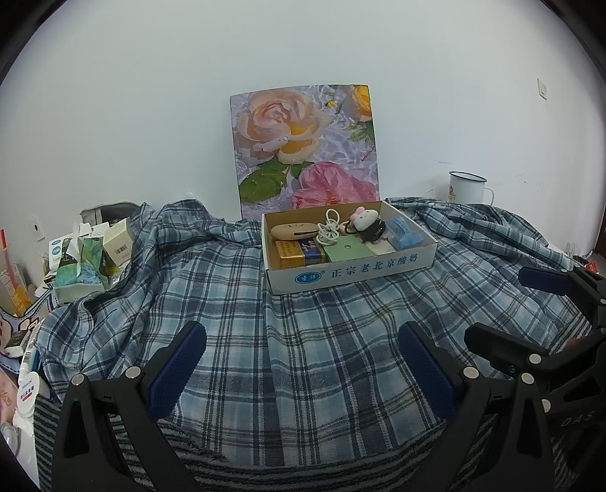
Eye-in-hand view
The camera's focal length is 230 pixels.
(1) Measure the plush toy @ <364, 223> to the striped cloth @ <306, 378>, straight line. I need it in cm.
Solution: around 24.6 cm
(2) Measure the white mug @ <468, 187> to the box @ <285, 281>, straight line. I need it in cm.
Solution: around 48.0 cm
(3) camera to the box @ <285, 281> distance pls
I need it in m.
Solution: around 0.274 m
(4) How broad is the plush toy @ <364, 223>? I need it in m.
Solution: around 0.058 m
